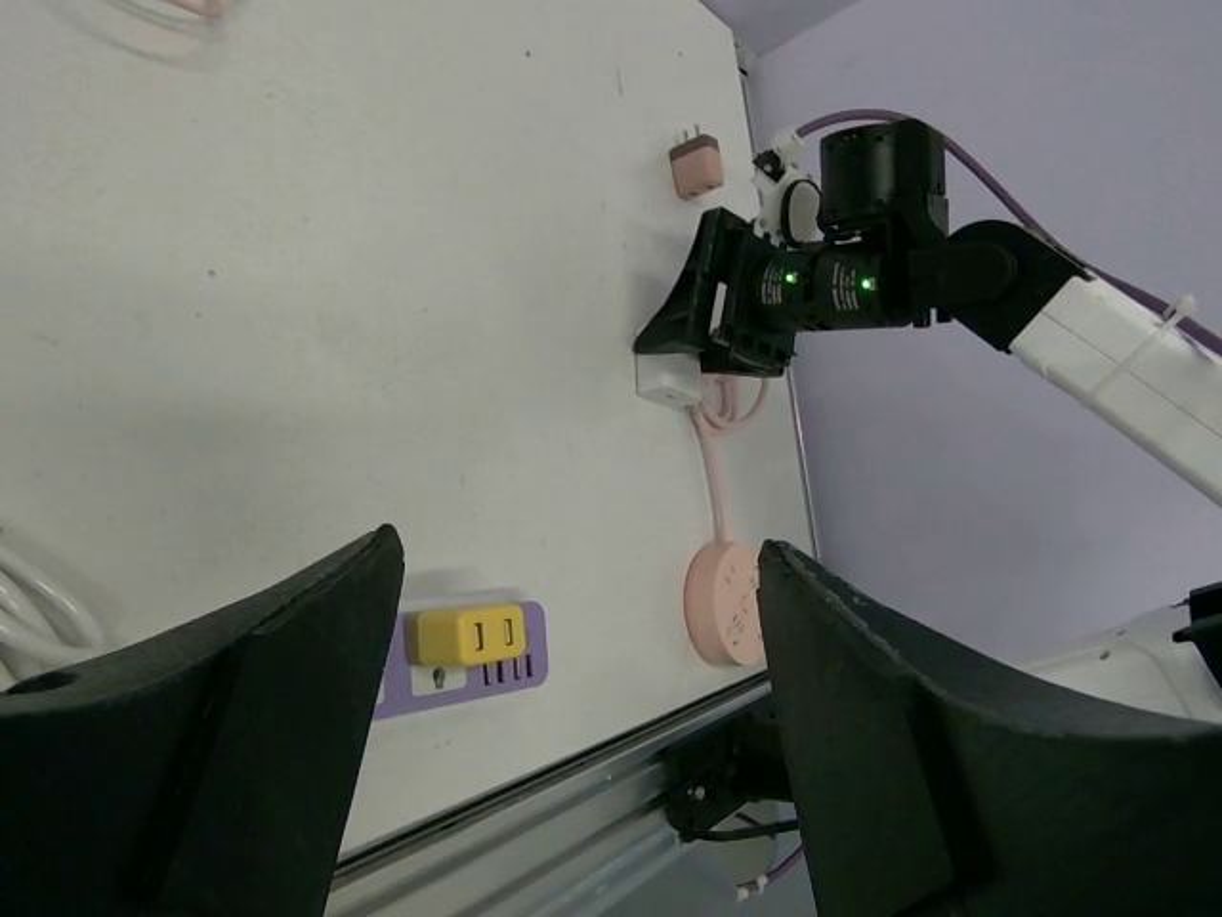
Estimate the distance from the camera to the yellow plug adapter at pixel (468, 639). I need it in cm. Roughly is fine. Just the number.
34
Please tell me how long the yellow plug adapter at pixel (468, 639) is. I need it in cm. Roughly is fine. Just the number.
5
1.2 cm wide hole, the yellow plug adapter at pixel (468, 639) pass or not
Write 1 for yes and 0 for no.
0
